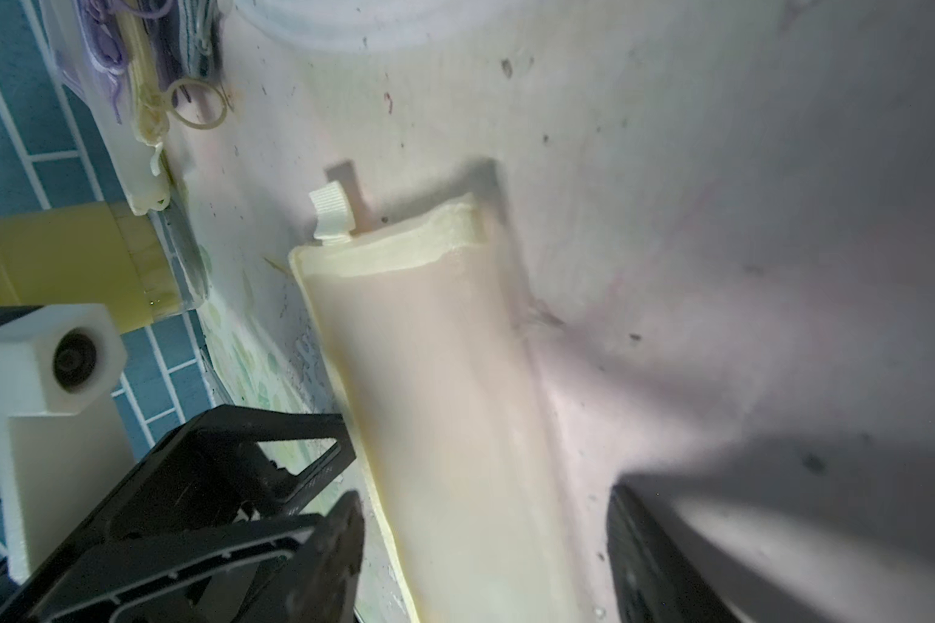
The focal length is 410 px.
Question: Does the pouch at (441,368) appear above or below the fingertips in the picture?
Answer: above

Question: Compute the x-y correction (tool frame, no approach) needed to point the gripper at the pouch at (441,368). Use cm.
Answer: left by 1.0 centimetres / up by 0.8 centimetres

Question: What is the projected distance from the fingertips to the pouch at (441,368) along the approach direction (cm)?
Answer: 3.6 centimetres

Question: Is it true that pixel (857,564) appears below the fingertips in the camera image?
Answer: yes

